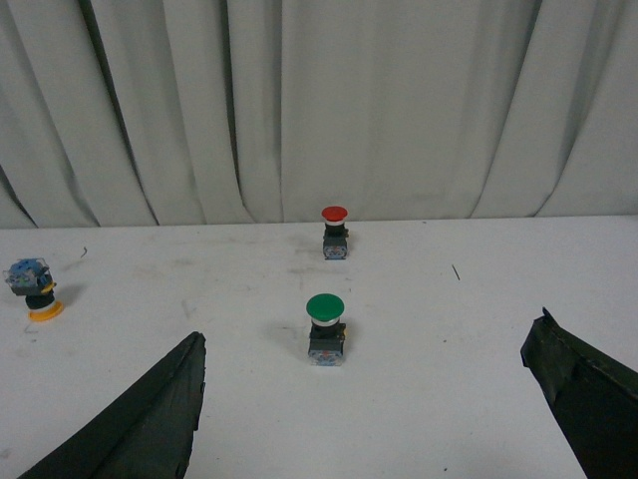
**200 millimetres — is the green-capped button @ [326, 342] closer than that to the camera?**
Nope.

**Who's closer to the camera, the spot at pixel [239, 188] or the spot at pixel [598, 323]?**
The spot at pixel [598, 323].

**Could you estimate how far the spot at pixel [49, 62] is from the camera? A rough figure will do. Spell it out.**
Five hundred thirty-nine millimetres.

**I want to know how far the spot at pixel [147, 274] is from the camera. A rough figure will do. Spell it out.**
Five hundred eighty-five millimetres.

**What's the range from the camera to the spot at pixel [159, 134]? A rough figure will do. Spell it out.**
Six hundred three millimetres.

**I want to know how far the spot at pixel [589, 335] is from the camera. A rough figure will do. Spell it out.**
Four hundred fifty-four millimetres.

